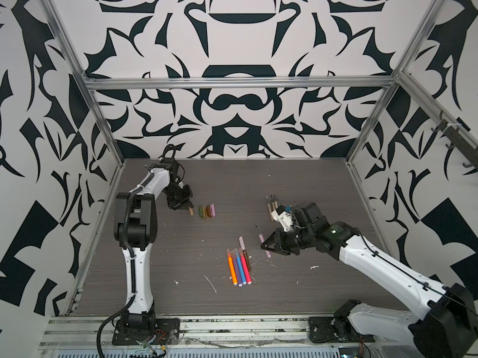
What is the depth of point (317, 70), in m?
0.935
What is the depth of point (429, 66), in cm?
80.9
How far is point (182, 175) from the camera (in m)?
0.929
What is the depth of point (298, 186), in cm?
115.9
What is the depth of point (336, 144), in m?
1.217
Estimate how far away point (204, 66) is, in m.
0.918
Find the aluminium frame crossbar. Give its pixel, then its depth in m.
(194, 82), 0.972 m
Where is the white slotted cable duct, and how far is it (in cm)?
(299, 356), 71.3 cm
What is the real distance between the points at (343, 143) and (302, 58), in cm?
50.8
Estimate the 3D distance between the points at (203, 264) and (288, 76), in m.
0.791
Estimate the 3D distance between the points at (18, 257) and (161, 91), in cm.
73.2
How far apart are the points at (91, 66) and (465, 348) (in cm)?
127.9
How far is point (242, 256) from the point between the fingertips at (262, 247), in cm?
15.2
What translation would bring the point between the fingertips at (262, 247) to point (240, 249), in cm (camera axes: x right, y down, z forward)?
-6.2, 4.6, 14.5
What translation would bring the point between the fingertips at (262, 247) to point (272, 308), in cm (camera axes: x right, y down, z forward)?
3.6, 20.6, 2.1
